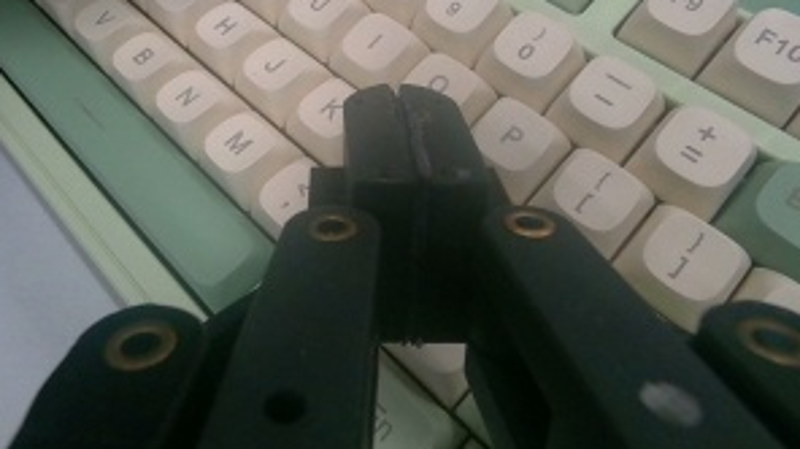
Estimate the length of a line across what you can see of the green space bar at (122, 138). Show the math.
Actual span: about 1.7 cm
Edges: (90, 172), (145, 116)
Span in the image = sqrt((145 - 90)^2 + (172 - 116)^2) = 78 px
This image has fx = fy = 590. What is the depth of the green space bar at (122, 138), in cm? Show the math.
Depth = focal length * actual span / span in the image = 590 * 1.7 / 78 = 12.9 cm
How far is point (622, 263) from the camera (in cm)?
10.5
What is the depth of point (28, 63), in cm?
14.9
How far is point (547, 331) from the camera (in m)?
0.056
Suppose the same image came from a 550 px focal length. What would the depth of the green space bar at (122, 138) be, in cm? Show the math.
Depth = focal length * actual span / span in the image = 550 * 1.7 / 78 = 12.0 cm
